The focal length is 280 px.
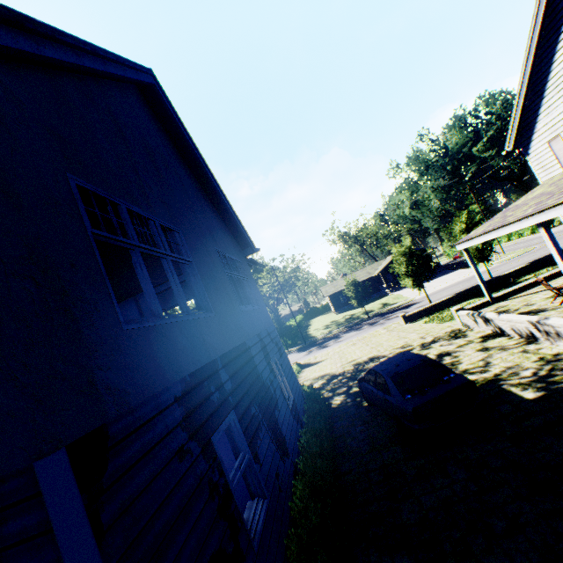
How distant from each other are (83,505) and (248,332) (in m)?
5.91

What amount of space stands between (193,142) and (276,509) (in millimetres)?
9861

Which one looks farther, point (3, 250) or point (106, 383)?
point (106, 383)

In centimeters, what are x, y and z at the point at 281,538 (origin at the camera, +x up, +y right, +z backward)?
(-421, -1, -460)

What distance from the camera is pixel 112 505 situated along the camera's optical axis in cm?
223

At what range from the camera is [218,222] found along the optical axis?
409 inches

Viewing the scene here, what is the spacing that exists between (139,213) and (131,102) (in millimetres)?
4037

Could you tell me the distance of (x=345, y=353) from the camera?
75.1 ft

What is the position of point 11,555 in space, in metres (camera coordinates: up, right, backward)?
(-1.90, -1.87, -1.95)

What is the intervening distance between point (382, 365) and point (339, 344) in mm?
21441

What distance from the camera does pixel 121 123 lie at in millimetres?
5738

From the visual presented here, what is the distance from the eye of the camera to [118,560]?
2102 millimetres

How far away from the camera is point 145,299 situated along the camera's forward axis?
41.5ft

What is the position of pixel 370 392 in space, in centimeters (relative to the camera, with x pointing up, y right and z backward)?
(-352, 282, -891)

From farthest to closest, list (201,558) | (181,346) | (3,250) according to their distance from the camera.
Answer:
(181,346) → (201,558) → (3,250)

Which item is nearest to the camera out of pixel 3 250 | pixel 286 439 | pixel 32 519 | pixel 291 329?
pixel 32 519

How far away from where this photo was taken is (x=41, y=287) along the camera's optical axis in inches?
97.2

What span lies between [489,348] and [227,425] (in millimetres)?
10447

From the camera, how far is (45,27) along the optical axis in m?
3.20

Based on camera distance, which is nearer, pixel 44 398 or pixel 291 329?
pixel 44 398

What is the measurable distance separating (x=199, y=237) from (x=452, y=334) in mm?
12887

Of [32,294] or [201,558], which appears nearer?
[32,294]

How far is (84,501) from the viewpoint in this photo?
2.05m
